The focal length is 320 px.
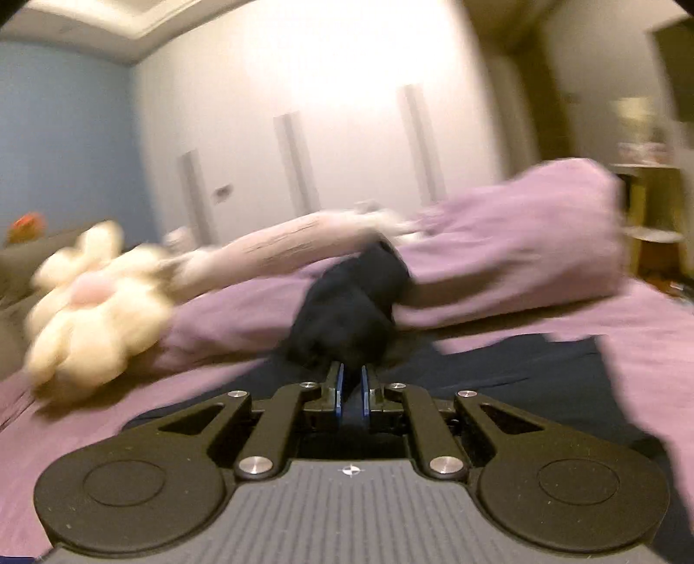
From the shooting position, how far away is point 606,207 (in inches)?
17.55

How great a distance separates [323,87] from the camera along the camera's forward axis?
70.33 inches

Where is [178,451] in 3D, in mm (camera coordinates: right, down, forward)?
(-36, 33, 55)

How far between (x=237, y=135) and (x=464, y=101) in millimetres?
1533

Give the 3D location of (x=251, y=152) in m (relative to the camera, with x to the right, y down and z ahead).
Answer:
(-0.664, -0.962, 1.975)

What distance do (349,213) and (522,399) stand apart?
57.8 centimetres

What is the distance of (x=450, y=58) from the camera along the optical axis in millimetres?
1608

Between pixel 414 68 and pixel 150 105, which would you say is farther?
pixel 150 105

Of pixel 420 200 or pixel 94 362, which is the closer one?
pixel 94 362

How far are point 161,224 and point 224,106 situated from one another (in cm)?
103.7

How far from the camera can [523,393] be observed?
292 mm

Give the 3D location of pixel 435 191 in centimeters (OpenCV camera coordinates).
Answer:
(54.2, -64.9, 192.2)

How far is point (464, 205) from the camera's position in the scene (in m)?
0.828

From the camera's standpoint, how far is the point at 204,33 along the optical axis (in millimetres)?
1684

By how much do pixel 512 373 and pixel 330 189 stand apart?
186.5 cm

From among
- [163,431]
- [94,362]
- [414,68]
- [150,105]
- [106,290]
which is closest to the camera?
[163,431]

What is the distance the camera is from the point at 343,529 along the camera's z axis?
0.135 feet

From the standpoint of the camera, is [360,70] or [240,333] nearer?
[240,333]

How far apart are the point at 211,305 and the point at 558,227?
0.693 m

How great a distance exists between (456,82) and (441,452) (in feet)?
7.287

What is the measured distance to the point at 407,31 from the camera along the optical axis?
157.9 cm

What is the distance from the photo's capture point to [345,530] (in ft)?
0.134

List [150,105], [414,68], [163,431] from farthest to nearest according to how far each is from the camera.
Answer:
1. [150,105]
2. [414,68]
3. [163,431]
